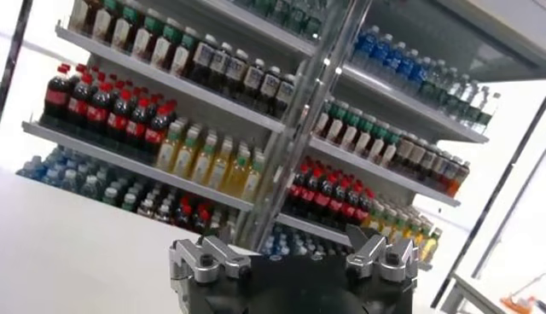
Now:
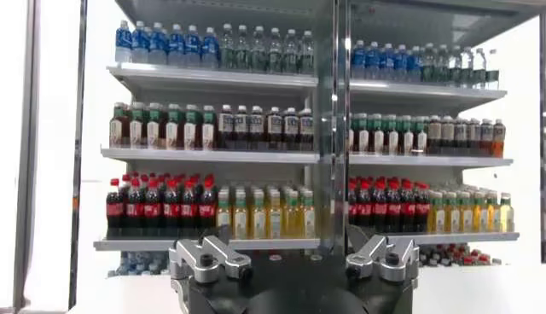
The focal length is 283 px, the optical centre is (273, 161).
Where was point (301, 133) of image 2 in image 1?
[276, 98]
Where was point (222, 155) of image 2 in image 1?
[187, 87]
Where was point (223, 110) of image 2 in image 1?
[204, 40]
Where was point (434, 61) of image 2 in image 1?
[438, 81]
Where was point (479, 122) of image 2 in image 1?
[450, 157]
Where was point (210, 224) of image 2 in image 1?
[152, 152]
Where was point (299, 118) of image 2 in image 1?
[280, 81]
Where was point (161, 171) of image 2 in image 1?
[122, 77]
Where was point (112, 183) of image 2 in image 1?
[60, 68]
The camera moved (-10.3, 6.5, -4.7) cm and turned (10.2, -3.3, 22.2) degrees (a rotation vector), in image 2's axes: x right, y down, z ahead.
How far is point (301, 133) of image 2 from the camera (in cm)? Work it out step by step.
Match in image 1: (276, 98)
Lens distortion: small
Corrected for the turn = (276, 98) rotated by (-10.2, 3.3, -22.2) degrees = (278, 149)
Parallax in x = 278 - 301 = -23 px
Pixels from centre = 278 - 273 = 5 px
Depth = (focal length * move right - pixels from centre * move ahead) / parallax = (283 * (-10.3) - 5 * (-4.7)) / (-23) = (-2914.9 - (-23.5)) / (-23) = -2891.4 / (-23) = 125.7 cm
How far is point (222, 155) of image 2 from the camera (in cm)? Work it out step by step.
Match in image 1: (187, 87)
Lens distortion: small
Corrected for the turn = (187, 87) rotated by (-10.2, 3.3, -22.2) degrees = (194, 172)
Parallax in x = 194 - 222 = -28 px
Pixels from centre = 194 - 273 = -79 px
Depth = (focal length * move right - pixels from centre * move ahead) / parallax = (283 * (-10.3) - (-79) * (-4.7)) / (-28) = (-2914.9 - 371.3) / (-28) = -3286.2 / (-28) = 117.4 cm
